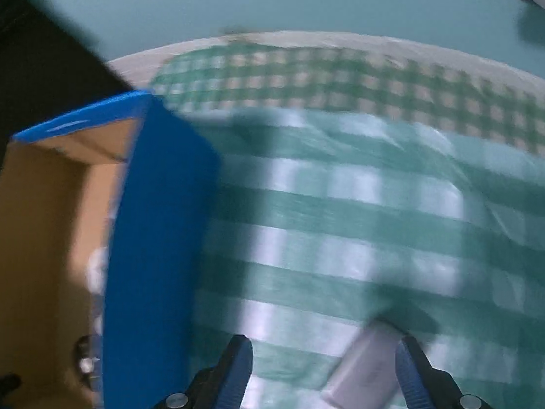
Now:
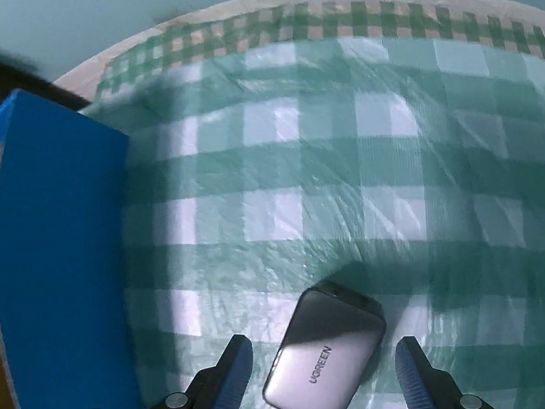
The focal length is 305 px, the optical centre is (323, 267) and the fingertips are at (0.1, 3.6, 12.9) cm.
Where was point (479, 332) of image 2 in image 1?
[479, 369]
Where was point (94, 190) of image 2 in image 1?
[190, 199]
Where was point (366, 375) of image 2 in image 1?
[397, 389]
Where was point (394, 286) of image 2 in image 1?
[426, 326]
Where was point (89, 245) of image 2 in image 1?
[178, 246]
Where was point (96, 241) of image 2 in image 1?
[184, 244]
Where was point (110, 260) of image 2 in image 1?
[190, 262]
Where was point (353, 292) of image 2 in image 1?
[397, 327]
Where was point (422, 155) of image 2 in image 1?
[462, 235]
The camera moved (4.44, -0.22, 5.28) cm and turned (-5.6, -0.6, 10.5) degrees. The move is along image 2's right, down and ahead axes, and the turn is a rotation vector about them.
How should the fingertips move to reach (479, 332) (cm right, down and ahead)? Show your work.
In image 1: (479, 369)
Lens distortion: too large to triangulate
Depth ≈ 15.6 cm
Right of the camera ≈ 9.0 cm
Down from the camera ≈ 3.7 cm
From the fingertips = (right, down, depth) - fingertips = (9.0, 3.7, 15.6) - (0.1, 3.6, 12.9) = (8.9, 0.1, 2.7) cm
Would closing now pinch that exact spot? no
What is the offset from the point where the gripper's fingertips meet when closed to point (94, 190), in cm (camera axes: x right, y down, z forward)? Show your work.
In image 1: (190, 199)
Lens distortion: too large to triangulate
Depth ≈ 15.6 cm
Right of the camera ≈ -15.3 cm
Down from the camera ≈ -5.2 cm
From the fingertips = (right, down, depth) - fingertips = (-15.3, -5.2, 15.6) - (0.1, 3.6, 12.9) = (-15.4, -8.8, 2.7) cm
Would closing now pinch that exact spot? no
